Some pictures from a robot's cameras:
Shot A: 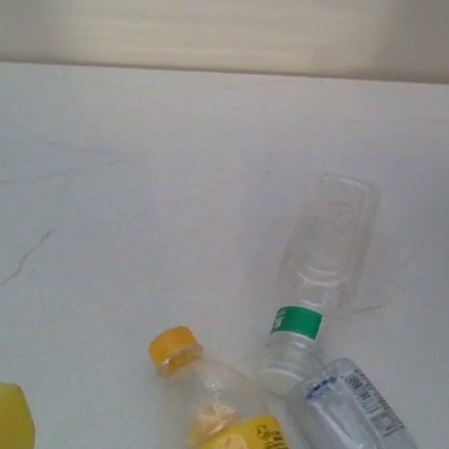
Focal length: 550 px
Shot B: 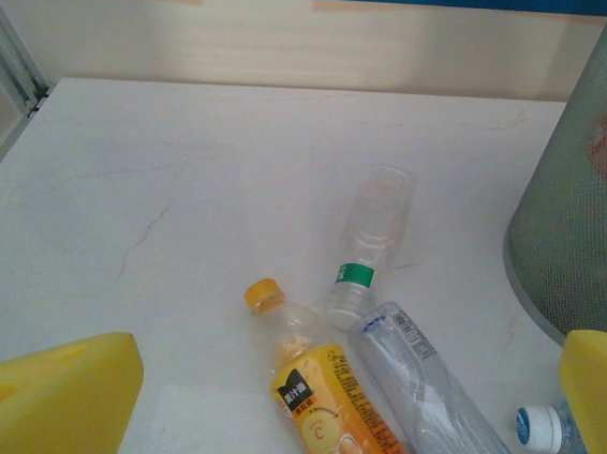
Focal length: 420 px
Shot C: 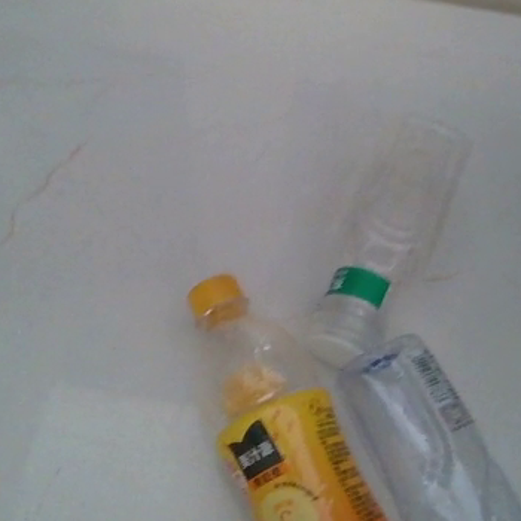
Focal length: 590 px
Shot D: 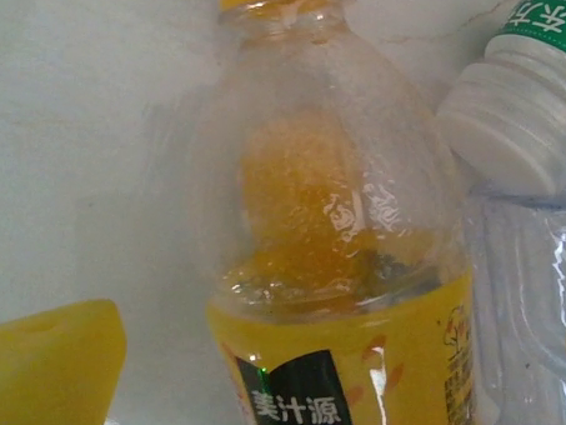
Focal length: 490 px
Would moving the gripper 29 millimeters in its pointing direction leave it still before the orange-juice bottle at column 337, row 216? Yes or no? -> no
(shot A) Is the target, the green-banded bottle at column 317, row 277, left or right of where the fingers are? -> right
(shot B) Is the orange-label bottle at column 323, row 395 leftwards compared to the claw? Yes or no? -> yes
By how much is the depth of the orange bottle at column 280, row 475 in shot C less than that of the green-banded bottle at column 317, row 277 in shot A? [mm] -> 113 millimeters
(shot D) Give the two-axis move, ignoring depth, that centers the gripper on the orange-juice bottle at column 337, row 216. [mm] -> left 2 millimeters, then up 16 millimeters
